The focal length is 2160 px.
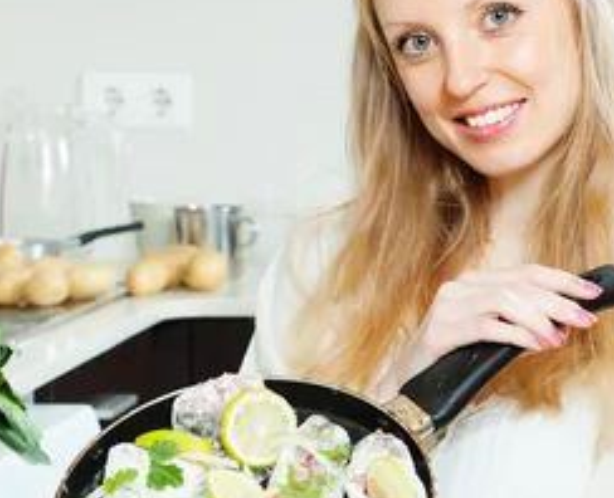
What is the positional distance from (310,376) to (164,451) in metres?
0.54

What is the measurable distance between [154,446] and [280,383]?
0.13m

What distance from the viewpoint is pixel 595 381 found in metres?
1.75

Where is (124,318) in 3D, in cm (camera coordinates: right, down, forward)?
(-25, 10, 300)

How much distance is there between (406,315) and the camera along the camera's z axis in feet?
6.19

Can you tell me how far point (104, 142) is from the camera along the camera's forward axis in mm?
3686

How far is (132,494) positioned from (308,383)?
0.17m

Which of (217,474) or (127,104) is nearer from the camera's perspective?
(217,474)

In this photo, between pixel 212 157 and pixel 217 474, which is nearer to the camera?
pixel 217 474

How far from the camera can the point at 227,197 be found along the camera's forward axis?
371 cm

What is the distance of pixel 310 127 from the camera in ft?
12.1

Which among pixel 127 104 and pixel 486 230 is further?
pixel 127 104

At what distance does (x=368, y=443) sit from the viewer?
1.38 m

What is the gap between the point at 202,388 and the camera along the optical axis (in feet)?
4.70

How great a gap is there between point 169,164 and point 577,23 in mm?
1989

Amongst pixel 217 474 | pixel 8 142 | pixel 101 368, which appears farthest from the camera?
pixel 8 142

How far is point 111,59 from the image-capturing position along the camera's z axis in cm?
370

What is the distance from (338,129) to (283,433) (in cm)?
231

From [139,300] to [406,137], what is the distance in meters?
1.32

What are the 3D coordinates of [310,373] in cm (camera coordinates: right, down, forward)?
(0, 11, 189)

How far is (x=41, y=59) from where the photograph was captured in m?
3.71

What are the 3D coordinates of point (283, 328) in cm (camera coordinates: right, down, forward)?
(-2, 7, 198)

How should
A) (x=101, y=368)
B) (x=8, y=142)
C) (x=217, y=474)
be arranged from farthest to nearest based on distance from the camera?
(x=8, y=142) → (x=101, y=368) → (x=217, y=474)
